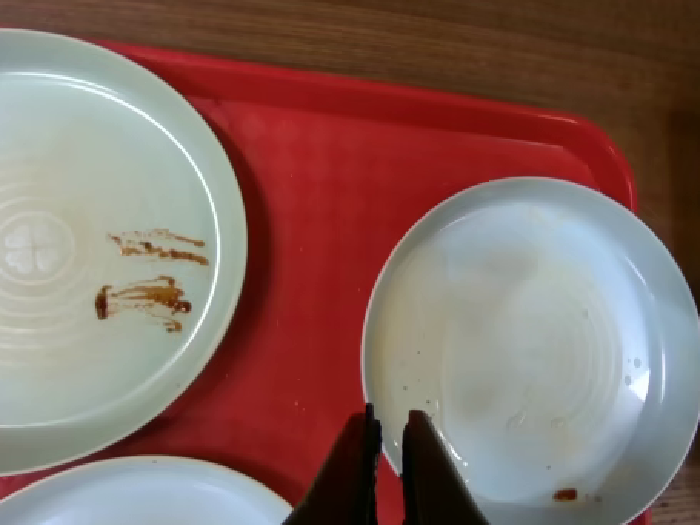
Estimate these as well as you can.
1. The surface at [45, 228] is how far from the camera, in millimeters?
Depth: 233 mm.
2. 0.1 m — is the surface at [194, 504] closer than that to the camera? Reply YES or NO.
NO
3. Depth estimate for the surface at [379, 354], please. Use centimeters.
Roughly 25.2 cm from the viewpoint.
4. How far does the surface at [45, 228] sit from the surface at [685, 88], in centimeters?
That's roughly 39.5 cm.
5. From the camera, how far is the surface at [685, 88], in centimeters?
It's roughly 32.7 cm from the lens.
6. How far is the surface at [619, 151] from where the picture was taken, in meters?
About 0.285 m from the camera.
